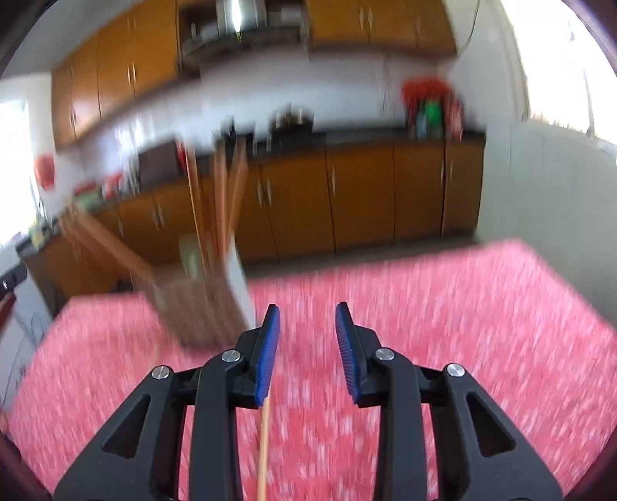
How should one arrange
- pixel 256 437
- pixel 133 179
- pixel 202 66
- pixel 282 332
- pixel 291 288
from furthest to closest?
pixel 133 179 → pixel 202 66 → pixel 291 288 → pixel 282 332 → pixel 256 437

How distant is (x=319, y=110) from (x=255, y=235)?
1097mm

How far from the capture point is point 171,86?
1229 millimetres

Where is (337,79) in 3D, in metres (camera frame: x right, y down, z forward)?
(0.230, -1.353, 1.522)

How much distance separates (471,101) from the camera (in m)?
1.197

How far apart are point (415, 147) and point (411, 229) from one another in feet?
1.850

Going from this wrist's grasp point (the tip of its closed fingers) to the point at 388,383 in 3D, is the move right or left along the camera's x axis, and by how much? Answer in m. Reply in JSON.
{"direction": "right", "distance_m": 0.024}

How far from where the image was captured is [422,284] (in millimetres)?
385

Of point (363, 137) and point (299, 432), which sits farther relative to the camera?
point (363, 137)

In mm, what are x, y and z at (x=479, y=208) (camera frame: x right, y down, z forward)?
(1324, -328, 1476)

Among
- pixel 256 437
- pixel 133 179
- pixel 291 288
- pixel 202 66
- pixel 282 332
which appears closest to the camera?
pixel 256 437

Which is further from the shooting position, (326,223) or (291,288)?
(326,223)

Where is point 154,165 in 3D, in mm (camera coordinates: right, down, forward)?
(-1338, -743, 1672)

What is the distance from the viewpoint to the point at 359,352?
3.15 inches

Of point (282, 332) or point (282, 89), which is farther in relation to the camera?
point (282, 89)

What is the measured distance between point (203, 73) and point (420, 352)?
2.199 metres

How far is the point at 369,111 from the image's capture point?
165.3 cm

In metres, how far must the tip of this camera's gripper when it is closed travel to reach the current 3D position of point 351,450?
0.175

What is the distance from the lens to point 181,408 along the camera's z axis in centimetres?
6.1

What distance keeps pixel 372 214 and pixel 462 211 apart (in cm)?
73.0

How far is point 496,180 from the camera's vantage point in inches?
48.02

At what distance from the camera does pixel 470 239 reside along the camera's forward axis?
1.609 metres

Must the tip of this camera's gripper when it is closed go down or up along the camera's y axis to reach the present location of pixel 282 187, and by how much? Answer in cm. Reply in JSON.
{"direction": "up", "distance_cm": 40.6}

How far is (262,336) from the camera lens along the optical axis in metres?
0.093

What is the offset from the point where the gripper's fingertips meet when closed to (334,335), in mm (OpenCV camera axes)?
(36, 84, 192)

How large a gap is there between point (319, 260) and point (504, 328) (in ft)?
4.569

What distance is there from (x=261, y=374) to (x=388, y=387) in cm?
4.3
